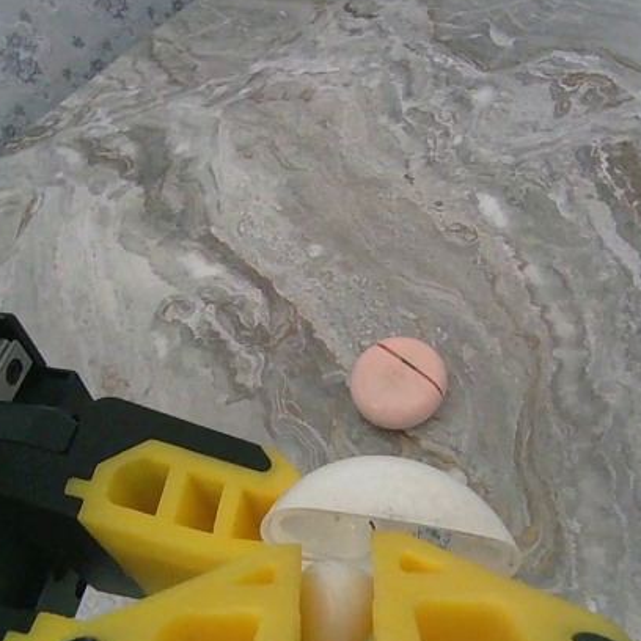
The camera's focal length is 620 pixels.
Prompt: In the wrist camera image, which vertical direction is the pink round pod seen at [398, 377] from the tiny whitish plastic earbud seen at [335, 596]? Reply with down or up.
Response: Up.

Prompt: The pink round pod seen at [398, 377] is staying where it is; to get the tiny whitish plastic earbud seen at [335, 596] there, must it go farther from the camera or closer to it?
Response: Farther.

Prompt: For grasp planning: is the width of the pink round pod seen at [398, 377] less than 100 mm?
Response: Yes.

